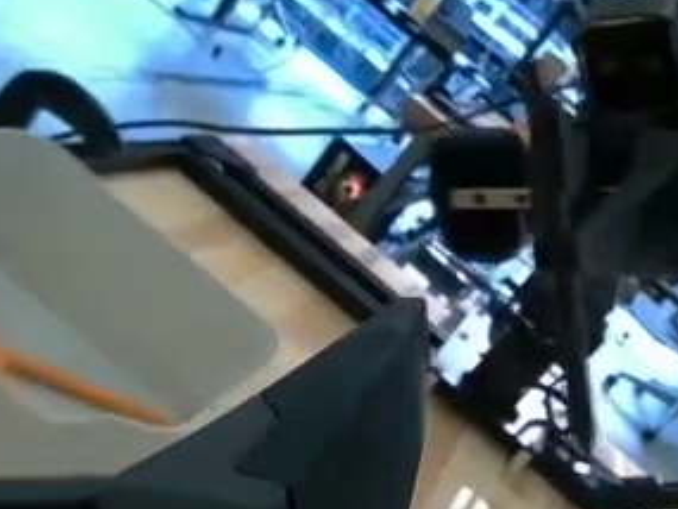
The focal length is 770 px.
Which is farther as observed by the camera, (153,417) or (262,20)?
(262,20)

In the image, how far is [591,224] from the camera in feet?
0.81

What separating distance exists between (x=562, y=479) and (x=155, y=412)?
1.271ft

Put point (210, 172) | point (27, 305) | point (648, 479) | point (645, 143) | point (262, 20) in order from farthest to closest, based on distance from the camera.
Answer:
point (262, 20) → point (210, 172) → point (648, 479) → point (27, 305) → point (645, 143)

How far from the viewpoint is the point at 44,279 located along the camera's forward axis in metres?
0.49

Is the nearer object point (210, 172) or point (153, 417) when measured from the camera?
point (153, 417)

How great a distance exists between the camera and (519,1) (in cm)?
409.3

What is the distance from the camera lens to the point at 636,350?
11.990ft

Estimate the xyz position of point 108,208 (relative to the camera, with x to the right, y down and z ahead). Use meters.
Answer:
(-0.127, -0.028, 0.473)

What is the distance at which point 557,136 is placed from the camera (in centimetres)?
23.0

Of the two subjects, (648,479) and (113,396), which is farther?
(648,479)

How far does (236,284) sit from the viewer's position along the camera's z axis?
2.134ft

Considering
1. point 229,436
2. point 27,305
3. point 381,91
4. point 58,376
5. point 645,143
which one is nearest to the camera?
point 229,436

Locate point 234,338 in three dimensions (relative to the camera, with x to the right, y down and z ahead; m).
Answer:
(-0.055, 0.047, 0.461)

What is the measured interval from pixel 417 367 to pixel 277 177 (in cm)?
78.4

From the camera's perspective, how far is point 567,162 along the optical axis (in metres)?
0.24

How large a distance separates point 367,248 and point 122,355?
0.43 meters

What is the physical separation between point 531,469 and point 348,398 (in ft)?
2.16

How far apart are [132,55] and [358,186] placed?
1.48 m

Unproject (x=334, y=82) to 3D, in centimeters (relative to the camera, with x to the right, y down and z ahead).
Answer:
(-1.4, -101.0, 455.4)

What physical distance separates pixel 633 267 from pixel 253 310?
24.8cm

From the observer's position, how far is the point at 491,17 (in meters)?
4.14

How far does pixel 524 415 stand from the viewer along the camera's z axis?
0.70 meters
